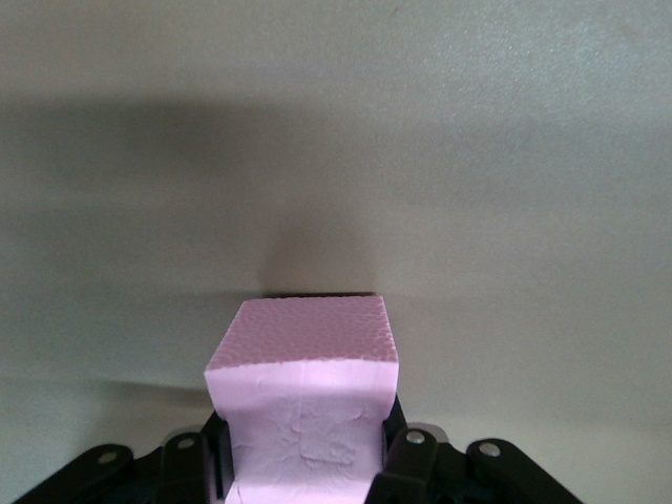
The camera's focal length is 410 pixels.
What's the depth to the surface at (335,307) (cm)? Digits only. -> 16.8
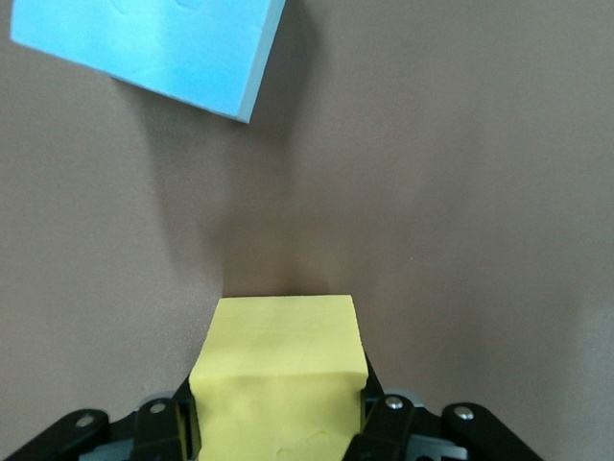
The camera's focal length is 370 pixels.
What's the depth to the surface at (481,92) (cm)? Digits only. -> 16.5
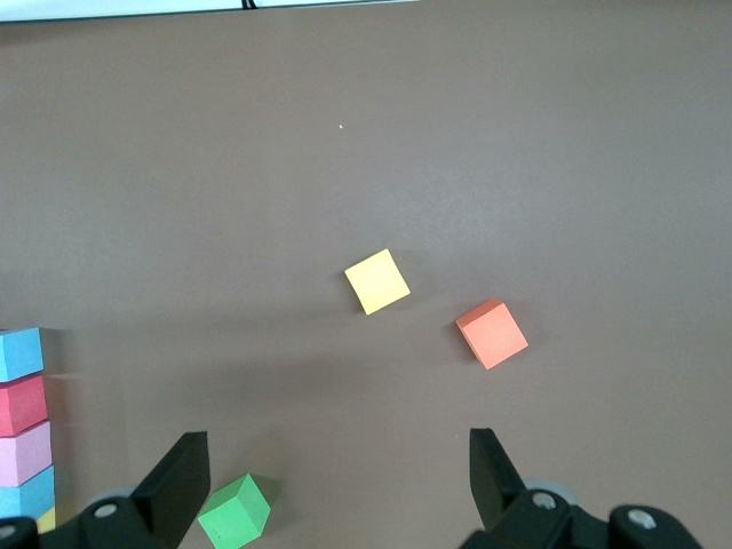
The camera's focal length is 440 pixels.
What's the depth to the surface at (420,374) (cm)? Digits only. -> 61.0
